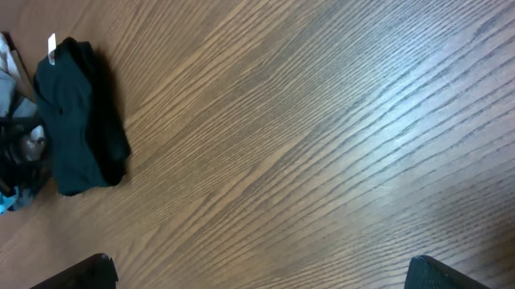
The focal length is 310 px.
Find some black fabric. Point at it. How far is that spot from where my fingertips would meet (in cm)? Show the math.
Where the fingertips would meet: at (259, 271), depth ≈ 9.5 cm
Black fabric: at (88, 143), depth ≈ 45.5 cm
Forward = object depth - fingertip depth = 45.5 - 9.5 = 36.0 cm
Right of the fingertips ≈ -25.1 cm
Down from the fingertips ≈ -5.5 cm
Distance = √(forward² + right² + down²) = √(36.0² + (-25.1)² + (-5.5)²) = 44.2 cm
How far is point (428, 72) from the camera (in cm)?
25.0
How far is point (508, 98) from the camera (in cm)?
22.3
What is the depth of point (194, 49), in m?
0.39
